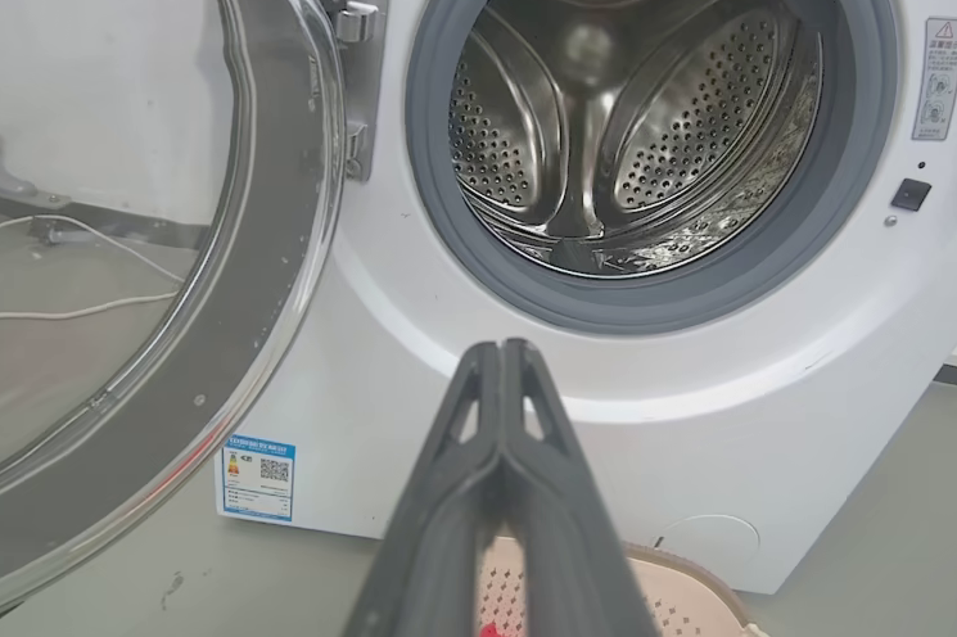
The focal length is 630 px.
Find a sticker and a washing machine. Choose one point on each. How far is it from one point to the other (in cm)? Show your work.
Sticker: at (943, 46), depth ≈ 41.8 cm
Washing machine: at (138, 258), depth ≈ 29.8 cm
Difference across the image ≈ 49.4 cm
Depth difference = 41.8 − 29.8 = 12.0 cm
Total distance = √(difference across the image² + depth difference²) = √(49.4² + 12.0²) = 50.8 cm
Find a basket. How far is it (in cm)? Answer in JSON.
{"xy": [708, 633], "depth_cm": 55.2}
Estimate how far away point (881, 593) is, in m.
0.787
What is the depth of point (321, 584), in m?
0.641
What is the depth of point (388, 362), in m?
0.538
